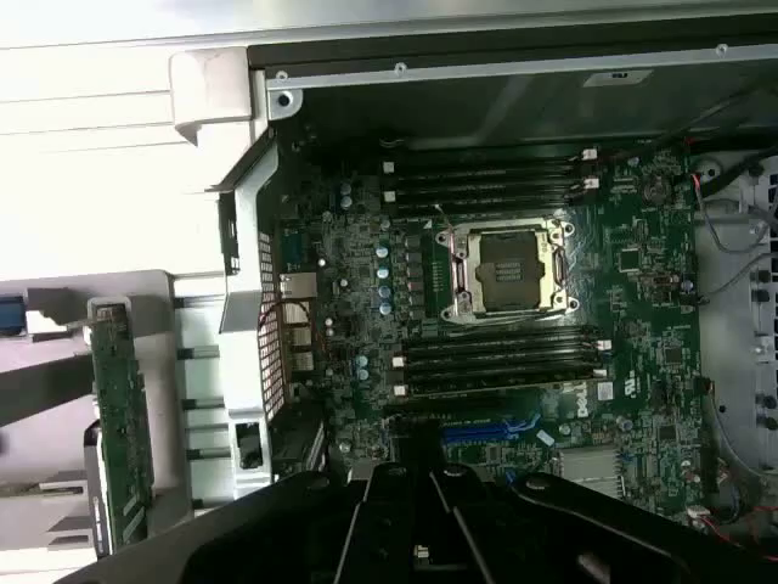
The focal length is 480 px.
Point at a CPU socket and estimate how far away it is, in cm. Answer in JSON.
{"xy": [508, 264], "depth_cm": 34.9}
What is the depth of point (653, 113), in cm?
30.0
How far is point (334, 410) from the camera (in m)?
0.35
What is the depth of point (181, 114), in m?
0.20
